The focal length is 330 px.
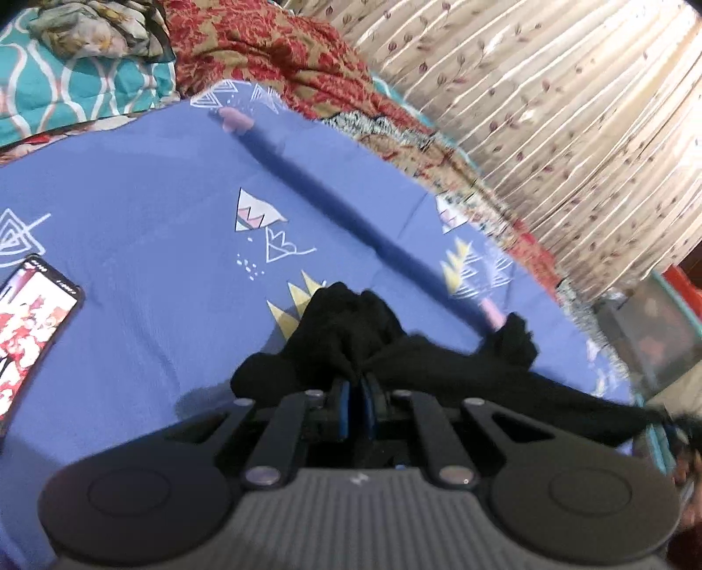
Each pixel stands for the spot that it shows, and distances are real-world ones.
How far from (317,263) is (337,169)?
0.209 meters

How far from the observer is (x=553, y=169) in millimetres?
1037

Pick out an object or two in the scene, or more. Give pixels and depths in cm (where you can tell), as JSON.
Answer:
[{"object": "black pants", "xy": [351, 338]}, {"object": "blue patterned bedsheet", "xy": [132, 219], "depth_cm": 26.3}, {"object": "beige floral curtain", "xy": [549, 88], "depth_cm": 85.8}, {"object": "phone", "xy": [31, 316]}]

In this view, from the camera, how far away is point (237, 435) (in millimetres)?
74

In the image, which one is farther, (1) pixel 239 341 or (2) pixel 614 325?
(2) pixel 614 325

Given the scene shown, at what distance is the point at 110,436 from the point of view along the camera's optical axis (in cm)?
15.1

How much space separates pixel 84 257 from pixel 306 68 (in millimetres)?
639

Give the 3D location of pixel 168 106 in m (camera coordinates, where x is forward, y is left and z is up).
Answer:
(0.411, 0.318, 0.325)

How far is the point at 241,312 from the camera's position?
0.945 ft

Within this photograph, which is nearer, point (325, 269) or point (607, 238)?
point (325, 269)

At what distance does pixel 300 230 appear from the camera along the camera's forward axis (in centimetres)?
43.3

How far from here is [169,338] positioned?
0.225m

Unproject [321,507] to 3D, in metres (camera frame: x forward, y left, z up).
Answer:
(0.049, 0.006, -0.037)

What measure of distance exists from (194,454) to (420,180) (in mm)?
623

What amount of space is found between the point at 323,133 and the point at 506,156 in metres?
0.850

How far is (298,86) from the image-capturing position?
62.2 centimetres

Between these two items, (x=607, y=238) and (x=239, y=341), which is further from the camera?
(x=607, y=238)

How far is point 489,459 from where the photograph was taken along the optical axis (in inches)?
2.61
